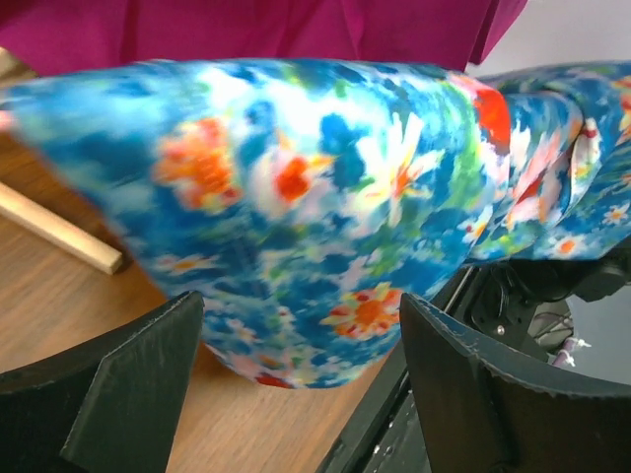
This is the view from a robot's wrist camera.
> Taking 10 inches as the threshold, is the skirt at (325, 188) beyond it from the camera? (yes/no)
No
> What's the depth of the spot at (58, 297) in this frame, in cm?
Estimated at 24.9 centimeters.
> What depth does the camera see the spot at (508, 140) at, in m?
I'd say 0.142 meters.
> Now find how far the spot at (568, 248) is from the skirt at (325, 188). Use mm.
Roughly 223 millimeters in a straight line.
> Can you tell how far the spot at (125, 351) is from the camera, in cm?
It's about 8.9 centimeters away.
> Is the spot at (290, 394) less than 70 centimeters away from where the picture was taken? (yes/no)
Yes
